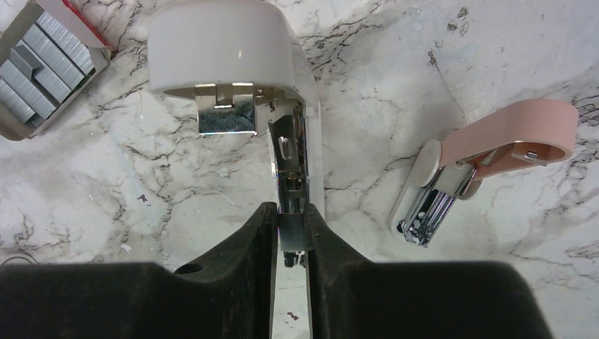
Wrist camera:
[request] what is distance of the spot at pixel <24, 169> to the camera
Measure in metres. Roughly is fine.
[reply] 0.20 metres
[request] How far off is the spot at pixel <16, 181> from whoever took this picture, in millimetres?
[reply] 209 millimetres
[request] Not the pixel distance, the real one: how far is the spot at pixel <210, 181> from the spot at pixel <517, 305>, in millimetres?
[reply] 181 millimetres
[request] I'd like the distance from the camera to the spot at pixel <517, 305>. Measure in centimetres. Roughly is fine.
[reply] 3 centimetres
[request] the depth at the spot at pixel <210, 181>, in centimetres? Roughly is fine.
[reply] 19 centimetres
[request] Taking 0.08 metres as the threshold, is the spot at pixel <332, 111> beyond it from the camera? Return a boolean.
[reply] true
